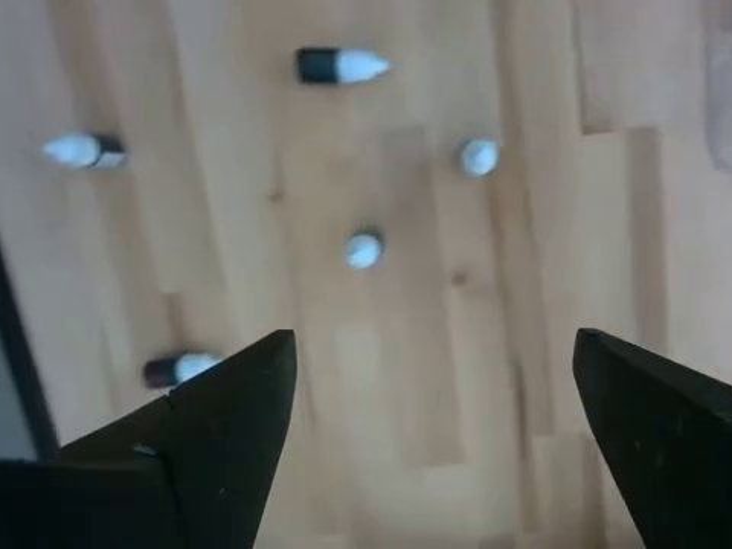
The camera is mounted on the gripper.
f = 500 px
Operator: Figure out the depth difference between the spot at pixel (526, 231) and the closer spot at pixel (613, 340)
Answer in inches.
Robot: 7.7 in
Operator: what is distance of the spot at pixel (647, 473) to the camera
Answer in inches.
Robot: 3.1 in
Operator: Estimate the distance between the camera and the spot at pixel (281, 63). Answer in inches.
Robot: 11.2 in
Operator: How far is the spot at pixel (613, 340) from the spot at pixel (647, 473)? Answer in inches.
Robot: 1.0 in
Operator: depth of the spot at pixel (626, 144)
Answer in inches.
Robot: 10.7 in
